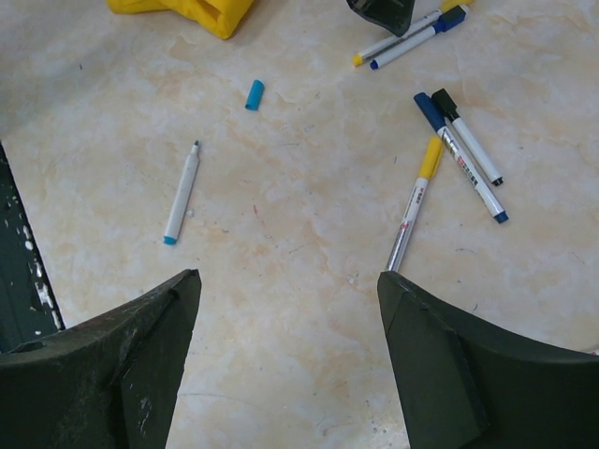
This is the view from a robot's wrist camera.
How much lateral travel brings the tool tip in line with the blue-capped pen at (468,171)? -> 153 millimetres right
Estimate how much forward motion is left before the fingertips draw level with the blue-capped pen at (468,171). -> 163 millimetres
